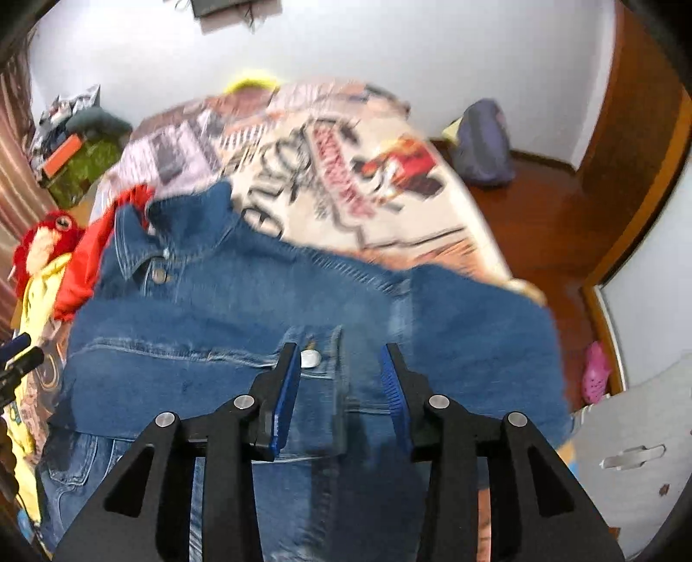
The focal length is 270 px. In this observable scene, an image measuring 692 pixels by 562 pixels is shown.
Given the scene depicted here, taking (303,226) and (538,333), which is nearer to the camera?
(538,333)

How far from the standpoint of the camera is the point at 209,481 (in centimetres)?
4.4

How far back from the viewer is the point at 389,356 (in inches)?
4.06

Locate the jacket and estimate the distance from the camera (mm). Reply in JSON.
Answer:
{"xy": [242, 311], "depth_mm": 247}

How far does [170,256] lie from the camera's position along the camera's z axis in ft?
0.852

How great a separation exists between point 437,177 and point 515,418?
434mm

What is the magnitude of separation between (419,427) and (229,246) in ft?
0.860

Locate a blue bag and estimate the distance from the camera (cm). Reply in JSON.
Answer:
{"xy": [485, 147], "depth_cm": 102.4}

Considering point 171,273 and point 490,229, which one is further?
point 490,229

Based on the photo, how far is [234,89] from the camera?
1053 mm

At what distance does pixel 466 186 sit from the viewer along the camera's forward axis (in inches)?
45.43

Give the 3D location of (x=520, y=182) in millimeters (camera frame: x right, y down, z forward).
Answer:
(1053, -590, 1183)

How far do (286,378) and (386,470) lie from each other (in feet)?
0.449

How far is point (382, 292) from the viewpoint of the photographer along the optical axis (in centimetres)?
25.2

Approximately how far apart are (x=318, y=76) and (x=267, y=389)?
1.440m

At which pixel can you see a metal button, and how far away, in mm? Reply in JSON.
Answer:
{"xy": [310, 359], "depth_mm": 219}

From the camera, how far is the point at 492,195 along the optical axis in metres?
1.119

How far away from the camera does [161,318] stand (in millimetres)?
235

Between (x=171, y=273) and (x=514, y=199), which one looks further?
(x=514, y=199)

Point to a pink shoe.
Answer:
(597, 372)

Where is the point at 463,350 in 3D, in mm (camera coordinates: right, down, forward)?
(106, 55, 202)
